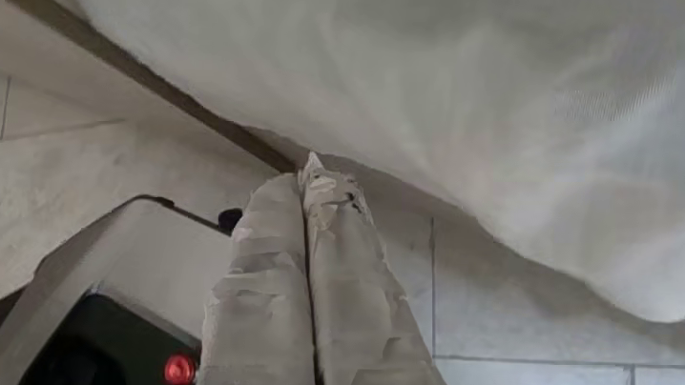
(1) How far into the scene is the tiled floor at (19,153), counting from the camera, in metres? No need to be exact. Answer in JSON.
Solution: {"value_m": 0.97}
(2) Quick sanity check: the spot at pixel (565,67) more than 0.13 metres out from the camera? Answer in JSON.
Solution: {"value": true}
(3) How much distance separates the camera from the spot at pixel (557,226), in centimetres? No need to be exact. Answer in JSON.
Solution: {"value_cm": 28}
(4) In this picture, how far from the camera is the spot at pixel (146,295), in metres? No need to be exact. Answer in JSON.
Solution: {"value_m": 0.53}
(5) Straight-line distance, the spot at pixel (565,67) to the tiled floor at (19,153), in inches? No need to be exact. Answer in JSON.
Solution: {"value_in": 38}
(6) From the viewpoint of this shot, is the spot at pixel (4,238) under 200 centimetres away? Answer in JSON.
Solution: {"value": true}
